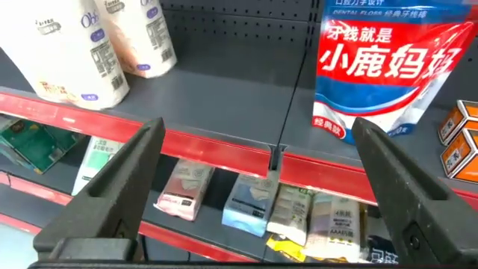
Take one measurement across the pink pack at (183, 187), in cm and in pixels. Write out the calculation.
True size: about 11.8 cm
Endpoints: (167, 181), (203, 195)
Apparent size = sqrt((203 - 167)^2 + (195 - 181)^2) = 39 px
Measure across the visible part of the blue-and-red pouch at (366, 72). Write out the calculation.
True size: about 13.4 cm
Endpoints: (317, 72), (450, 72)
Apparent size = 450 - 317 = 133 px
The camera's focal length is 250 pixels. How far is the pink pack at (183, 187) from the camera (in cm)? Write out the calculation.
Distance = focal length * true size / apparent size = 250 * 11.8 / 39 = 75.6 cm
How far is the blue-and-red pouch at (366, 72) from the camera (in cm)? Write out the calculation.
Distance = focal length * true size / apparent size = 250 * 13.4 / 133 = 25.2 cm
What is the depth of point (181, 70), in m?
0.452
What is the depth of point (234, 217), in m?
0.651
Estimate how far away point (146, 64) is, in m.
0.416
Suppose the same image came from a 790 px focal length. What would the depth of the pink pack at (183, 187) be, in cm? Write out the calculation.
Distance = focal length * true size / apparent size = 790 * 11.8 / 39 = 239.0 cm
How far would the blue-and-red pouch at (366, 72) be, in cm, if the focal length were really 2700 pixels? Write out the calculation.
Distance = focal length * true size / apparent size = 2700 * 13.4 / 133 = 272.0 cm
